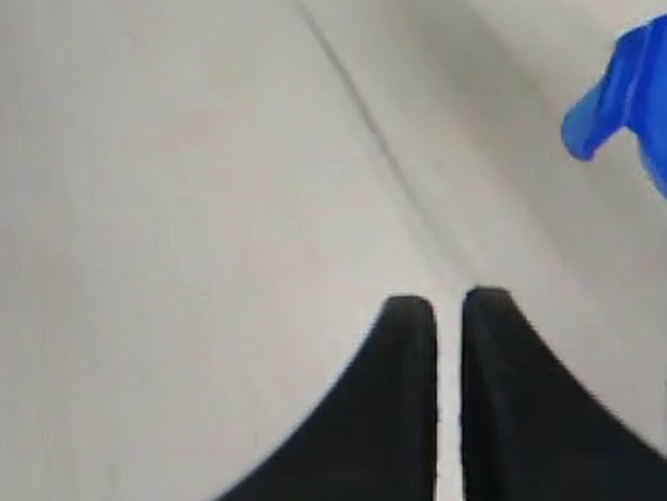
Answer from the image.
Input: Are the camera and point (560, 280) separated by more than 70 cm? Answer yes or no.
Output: No
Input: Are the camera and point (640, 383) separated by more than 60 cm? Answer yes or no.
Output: No
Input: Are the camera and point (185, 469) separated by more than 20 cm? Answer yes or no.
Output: Yes
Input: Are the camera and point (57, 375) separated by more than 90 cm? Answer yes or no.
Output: No
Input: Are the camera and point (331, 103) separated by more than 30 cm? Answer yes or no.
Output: Yes
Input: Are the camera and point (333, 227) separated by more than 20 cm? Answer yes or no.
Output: Yes
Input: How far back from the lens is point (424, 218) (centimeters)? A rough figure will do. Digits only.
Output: 41
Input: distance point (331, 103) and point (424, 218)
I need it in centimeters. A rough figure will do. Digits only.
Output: 9
